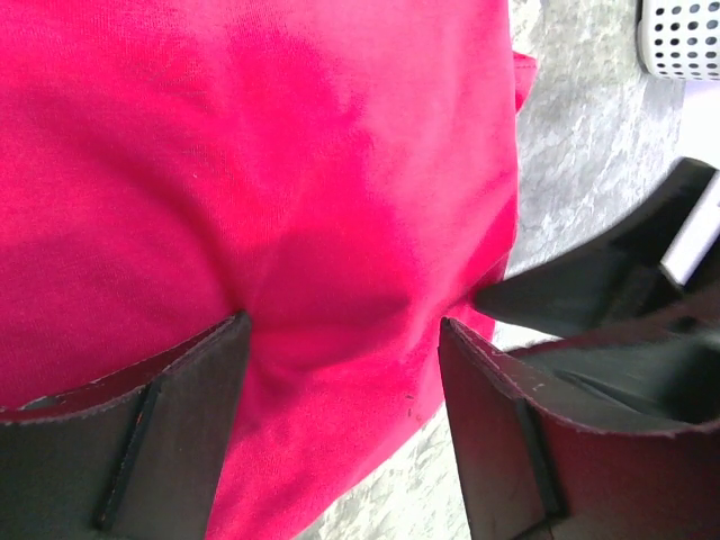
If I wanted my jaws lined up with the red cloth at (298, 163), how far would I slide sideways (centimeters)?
Close to 1.3 centimeters left.

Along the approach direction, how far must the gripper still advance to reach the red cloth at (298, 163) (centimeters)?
Roughly 3.0 centimeters ahead of the tips.

